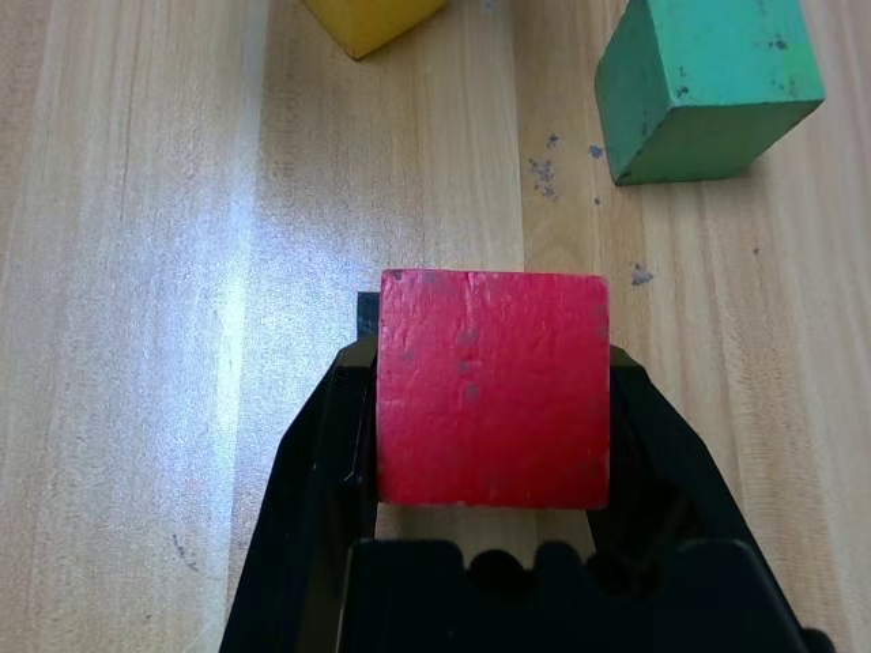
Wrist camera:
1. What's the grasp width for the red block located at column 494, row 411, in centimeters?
4.2 cm
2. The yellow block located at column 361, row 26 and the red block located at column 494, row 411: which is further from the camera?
the yellow block
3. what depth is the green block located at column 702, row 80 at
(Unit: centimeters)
13.5 cm
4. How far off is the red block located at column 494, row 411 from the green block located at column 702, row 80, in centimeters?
10.5 cm
